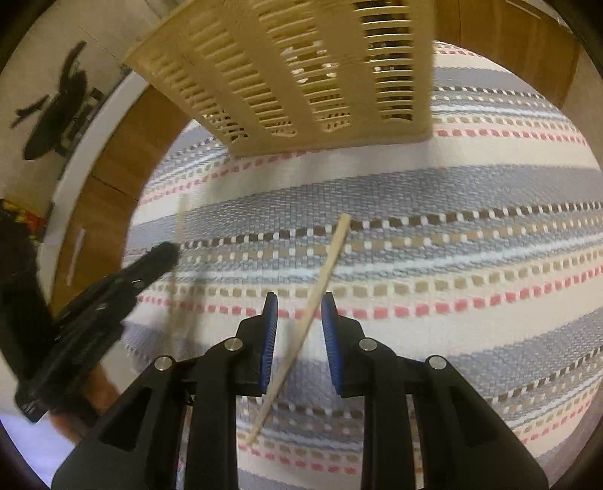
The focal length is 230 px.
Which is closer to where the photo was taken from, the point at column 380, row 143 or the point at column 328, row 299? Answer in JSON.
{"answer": "point at column 328, row 299"}
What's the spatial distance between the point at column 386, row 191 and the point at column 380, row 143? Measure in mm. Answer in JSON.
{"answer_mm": 42}
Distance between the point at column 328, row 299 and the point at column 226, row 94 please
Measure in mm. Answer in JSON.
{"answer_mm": 143}
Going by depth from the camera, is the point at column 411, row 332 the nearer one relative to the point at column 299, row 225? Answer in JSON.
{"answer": true}
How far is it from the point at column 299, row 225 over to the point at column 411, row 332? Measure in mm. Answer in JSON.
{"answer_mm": 105}
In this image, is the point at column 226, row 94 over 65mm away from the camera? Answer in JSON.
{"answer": true}
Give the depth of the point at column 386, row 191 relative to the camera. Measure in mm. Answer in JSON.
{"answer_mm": 148}
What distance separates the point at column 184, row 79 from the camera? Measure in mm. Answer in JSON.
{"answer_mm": 109}
